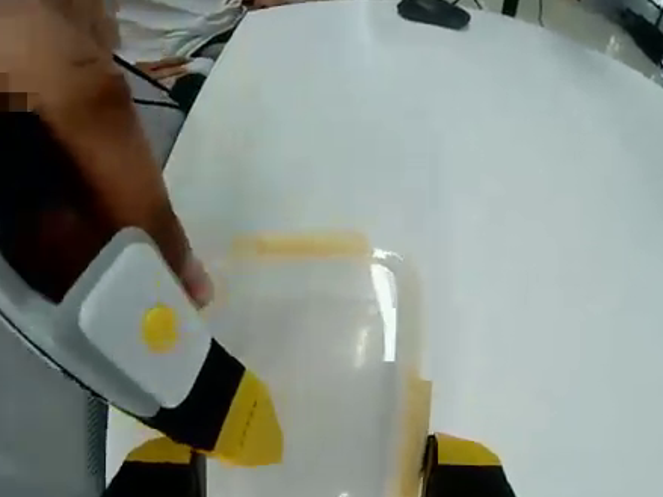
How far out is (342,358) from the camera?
0.188m

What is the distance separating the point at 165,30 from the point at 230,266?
62.7 cm

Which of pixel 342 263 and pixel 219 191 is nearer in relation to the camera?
pixel 342 263

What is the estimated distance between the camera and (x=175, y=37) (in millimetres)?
505

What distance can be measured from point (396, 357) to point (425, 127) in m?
0.192

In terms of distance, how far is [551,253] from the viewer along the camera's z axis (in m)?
0.202

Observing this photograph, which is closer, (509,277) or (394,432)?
(394,432)

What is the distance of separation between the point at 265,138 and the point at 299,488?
27.6cm

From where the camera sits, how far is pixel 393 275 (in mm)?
207

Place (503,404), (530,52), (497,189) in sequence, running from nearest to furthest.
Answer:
(503,404) → (497,189) → (530,52)

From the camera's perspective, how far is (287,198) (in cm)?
23.9

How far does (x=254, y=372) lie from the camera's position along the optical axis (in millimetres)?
189

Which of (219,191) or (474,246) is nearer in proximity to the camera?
(474,246)

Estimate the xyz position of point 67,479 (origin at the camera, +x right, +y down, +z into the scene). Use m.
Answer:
(-0.220, 0.188, 0.140)

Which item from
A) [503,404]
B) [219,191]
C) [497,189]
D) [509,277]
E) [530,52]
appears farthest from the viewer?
[530,52]

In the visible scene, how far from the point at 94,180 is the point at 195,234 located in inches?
8.01

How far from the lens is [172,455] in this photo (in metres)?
0.070

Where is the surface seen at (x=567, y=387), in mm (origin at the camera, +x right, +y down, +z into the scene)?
(168, 90, 162)

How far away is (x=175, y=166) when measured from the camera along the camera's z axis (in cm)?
27.1

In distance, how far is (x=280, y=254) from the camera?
0.726 ft

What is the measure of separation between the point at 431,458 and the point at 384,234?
0.157 m

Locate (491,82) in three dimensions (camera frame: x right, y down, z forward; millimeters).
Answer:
(175, -184, 281)

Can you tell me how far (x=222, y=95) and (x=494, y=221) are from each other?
0.295 meters
